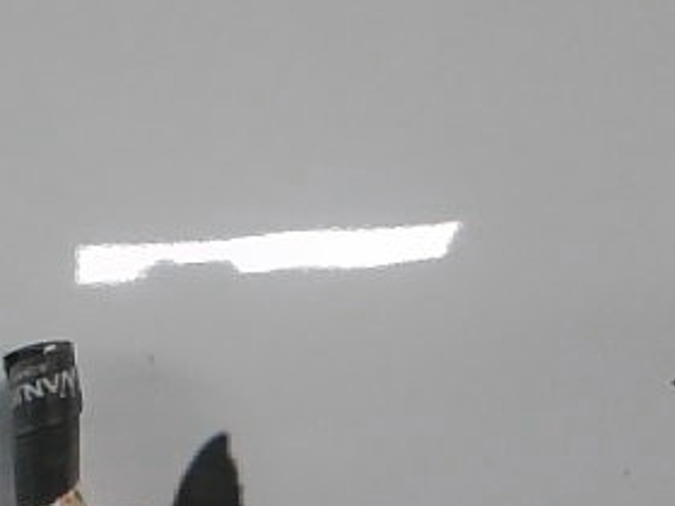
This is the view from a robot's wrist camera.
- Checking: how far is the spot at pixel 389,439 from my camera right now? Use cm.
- 37.6 cm
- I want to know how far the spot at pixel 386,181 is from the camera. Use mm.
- 380 mm
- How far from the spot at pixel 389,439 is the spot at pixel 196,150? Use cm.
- 10.9 cm
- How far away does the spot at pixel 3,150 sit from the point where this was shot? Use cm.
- 34.8 cm
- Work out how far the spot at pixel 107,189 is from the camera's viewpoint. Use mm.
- 356 mm
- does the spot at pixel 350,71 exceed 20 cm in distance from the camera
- yes
